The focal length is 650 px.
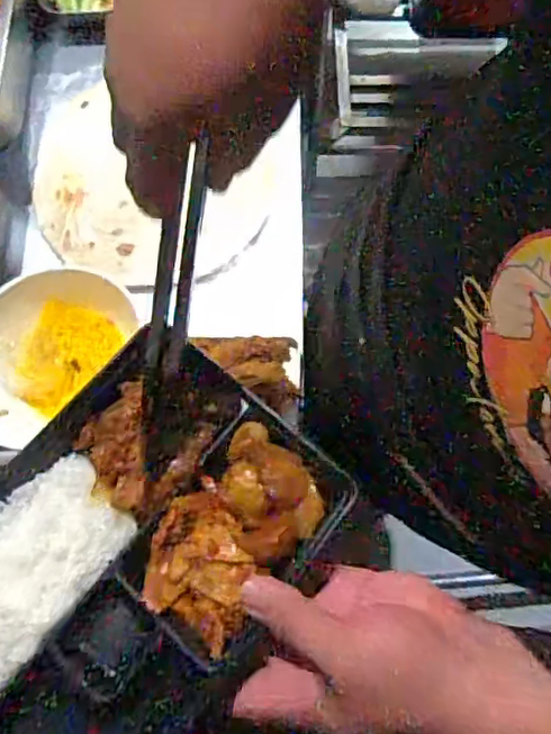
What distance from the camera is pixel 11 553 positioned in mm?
437

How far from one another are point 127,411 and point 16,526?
94mm

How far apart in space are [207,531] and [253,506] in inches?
1.29

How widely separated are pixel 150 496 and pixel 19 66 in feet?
1.800

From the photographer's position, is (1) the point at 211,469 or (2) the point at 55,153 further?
(2) the point at 55,153

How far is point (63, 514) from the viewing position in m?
0.445

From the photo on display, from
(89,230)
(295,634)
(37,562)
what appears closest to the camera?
(295,634)

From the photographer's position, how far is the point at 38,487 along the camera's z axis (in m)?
0.449

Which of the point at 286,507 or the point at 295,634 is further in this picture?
the point at 286,507

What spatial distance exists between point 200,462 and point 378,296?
16.2cm

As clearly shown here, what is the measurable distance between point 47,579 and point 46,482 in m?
0.057

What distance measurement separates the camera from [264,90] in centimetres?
35.5

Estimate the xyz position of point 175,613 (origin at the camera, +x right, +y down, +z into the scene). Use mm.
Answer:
(-59, 141, 432)

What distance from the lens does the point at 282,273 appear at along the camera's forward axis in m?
0.698

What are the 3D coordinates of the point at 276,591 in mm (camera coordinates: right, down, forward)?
(2, 121, 402)

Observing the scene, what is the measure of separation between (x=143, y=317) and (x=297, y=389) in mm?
175

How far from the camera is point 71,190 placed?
2.332ft

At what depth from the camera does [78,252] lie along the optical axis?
70.3 cm

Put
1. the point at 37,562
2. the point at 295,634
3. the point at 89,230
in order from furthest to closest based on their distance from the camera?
the point at 89,230
the point at 37,562
the point at 295,634

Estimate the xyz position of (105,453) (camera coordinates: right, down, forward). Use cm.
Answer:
(-11.2, 5.2, 45.5)

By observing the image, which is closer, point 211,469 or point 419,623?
point 419,623

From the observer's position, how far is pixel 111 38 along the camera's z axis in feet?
1.049

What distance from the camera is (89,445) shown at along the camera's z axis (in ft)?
1.492
